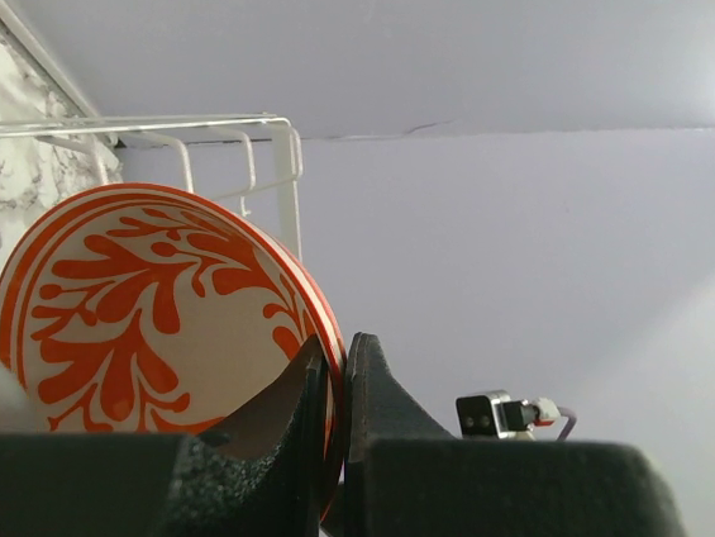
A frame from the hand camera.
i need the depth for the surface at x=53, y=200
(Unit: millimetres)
439 millimetres.

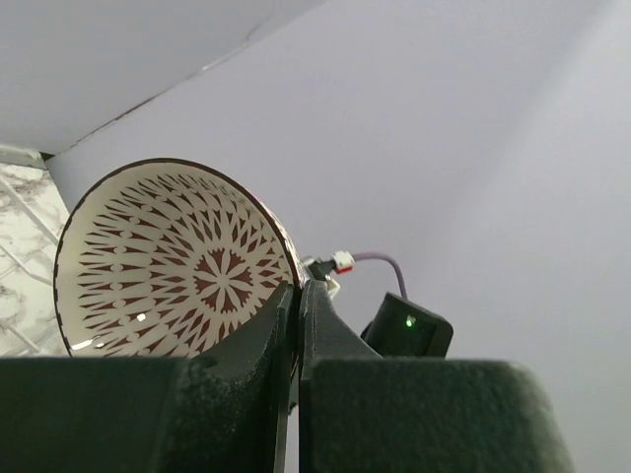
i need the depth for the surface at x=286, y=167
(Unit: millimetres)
639 millimetres.

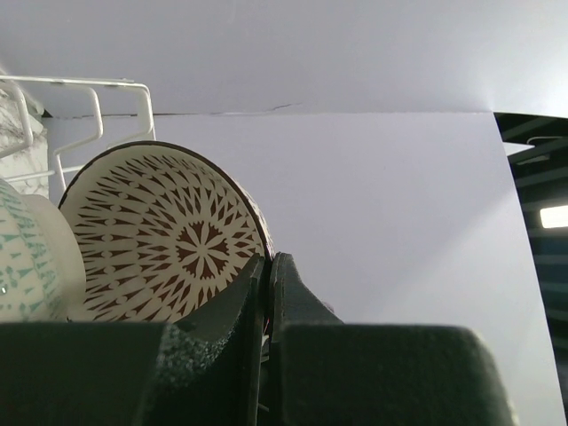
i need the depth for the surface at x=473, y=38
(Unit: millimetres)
529 millimetres.

